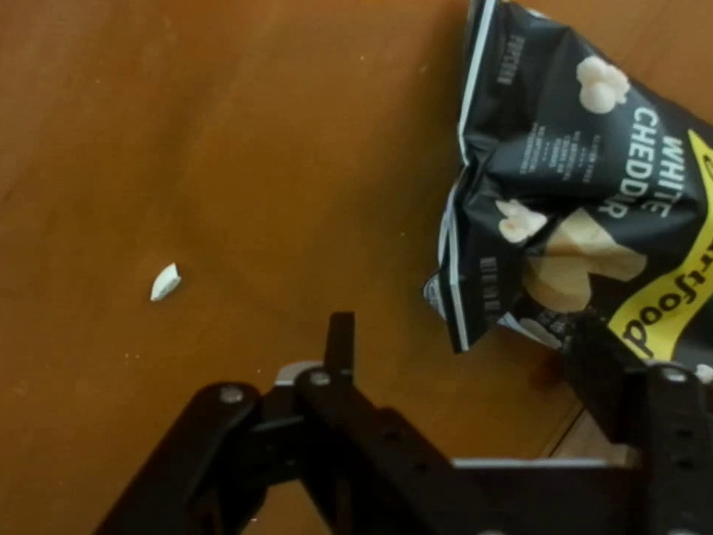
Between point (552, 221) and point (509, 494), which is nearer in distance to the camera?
point (509, 494)

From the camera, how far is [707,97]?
0.774 ft

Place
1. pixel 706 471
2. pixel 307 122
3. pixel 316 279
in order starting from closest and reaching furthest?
pixel 706 471, pixel 307 122, pixel 316 279

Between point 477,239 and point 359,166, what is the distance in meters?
0.046

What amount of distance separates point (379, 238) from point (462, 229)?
32mm

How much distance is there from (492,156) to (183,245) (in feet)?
0.340

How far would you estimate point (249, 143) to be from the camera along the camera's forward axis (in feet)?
0.548

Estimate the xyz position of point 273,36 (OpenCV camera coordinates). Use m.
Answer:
(-0.024, -0.067, 0.158)

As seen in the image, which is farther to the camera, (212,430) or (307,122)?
(307,122)

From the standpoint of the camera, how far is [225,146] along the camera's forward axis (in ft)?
0.540

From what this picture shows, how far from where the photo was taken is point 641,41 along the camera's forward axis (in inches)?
8.28

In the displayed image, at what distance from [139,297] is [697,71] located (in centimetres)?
23.7

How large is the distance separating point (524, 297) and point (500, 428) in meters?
0.095

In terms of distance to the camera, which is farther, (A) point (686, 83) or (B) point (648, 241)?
(A) point (686, 83)

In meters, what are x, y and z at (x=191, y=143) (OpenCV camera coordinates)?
(-0.048, -0.036, 0.161)

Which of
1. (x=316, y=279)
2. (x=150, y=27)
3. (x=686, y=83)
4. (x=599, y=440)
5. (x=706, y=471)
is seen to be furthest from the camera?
(x=599, y=440)

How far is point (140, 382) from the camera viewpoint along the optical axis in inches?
7.25

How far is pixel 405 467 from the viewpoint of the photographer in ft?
0.282

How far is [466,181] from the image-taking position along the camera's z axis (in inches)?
7.02

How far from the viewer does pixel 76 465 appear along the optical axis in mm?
187

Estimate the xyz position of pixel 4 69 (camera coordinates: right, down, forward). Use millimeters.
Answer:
(-87, -49, 137)

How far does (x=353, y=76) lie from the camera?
0.172 m

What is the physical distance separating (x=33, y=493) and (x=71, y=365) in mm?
51
